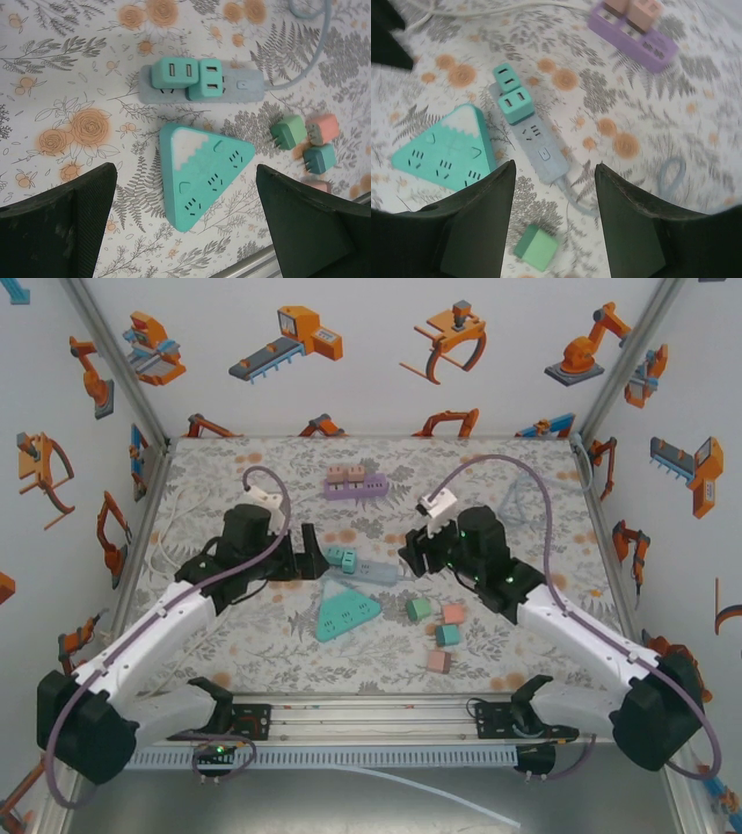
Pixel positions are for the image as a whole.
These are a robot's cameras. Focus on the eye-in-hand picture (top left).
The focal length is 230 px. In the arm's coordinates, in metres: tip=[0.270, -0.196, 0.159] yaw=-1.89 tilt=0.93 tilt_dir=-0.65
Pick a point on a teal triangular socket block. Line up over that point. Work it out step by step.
Teal triangular socket block: at (200, 174)
Spot straight below the gripper: (140, 153)
Offset right in the image ≈ 0.065 m
Offset up in the image ≈ -0.025 m
Image right, in the arm's axes = (cos(yaw), sin(yaw)) = (cos(-1.89), sin(-1.89)) = (-0.314, -0.949)
Image up, in the arm's axes = (-sin(yaw), cos(yaw)) = (0.949, -0.314)
Move = offset right × image right + offset up × image up = 0.065 × (-0.314, -0.949) + (-0.025) × (0.949, -0.314) = (-0.044, -0.054) m
New position = tip + move = (0.270, -0.196) + (-0.044, -0.054) = (0.226, -0.250) m
Distance to move = √((-0.044)² + (-0.054)²) = 0.070 m
Lined up to begin with (within 0.02 m)? 0.070 ≥ 0.02, so no
